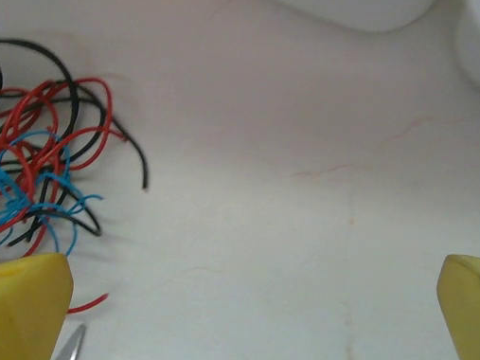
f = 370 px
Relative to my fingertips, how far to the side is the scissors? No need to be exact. left: 12 cm
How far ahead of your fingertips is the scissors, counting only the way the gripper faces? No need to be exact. 8 cm
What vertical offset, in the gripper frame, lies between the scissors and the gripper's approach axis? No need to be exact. down: 16 cm
